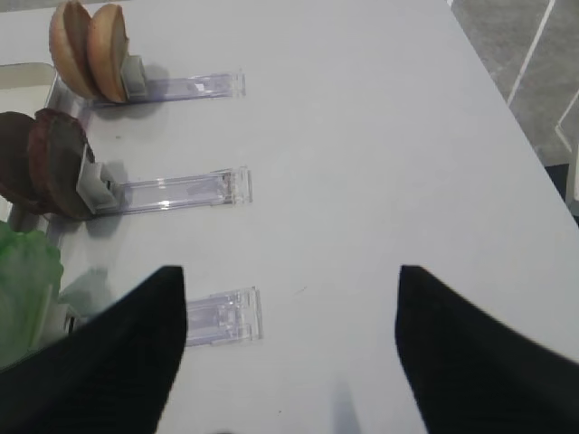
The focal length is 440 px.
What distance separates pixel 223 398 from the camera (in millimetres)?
303

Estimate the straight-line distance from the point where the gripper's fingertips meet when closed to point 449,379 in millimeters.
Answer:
47

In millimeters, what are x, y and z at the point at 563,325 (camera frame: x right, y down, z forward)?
(200, 90, 329)

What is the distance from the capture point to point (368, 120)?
46.3 cm

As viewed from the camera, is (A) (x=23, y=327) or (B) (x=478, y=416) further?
(A) (x=23, y=327)

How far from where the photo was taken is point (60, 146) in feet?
1.124

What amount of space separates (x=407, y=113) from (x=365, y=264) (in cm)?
19.0

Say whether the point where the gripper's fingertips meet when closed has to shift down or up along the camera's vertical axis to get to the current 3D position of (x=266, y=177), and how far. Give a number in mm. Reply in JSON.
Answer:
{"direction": "up", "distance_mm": 50}

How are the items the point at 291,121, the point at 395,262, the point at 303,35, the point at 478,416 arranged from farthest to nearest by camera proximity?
the point at 303,35
the point at 291,121
the point at 395,262
the point at 478,416

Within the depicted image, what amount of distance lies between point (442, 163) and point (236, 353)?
25.8 cm

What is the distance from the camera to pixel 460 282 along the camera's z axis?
0.351 m

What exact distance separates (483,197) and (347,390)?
212 millimetres

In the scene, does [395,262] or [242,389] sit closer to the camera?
[242,389]

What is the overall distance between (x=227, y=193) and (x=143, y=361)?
321 mm

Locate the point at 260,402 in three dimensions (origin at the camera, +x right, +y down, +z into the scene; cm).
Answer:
(-2.2, 13.5, 30.1)

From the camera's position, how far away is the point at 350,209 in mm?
396

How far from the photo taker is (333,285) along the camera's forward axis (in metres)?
0.351

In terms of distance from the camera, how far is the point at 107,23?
0.421 metres

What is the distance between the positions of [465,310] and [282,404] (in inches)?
9.45

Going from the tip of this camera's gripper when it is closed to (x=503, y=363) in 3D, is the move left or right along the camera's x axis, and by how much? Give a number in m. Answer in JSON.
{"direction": "right", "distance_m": 0.035}

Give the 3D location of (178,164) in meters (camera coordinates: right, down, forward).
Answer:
(-0.111, -0.038, 0.431)

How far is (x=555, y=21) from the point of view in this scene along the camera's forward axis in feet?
5.603

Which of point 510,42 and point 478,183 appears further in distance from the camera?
point 510,42

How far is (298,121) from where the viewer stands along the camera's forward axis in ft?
1.524

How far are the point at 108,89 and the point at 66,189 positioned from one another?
0.447ft

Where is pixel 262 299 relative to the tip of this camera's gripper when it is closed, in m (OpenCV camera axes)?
(-0.022, 0.050, 0.223)

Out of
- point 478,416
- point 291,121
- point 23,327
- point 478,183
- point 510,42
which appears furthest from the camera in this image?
point 510,42
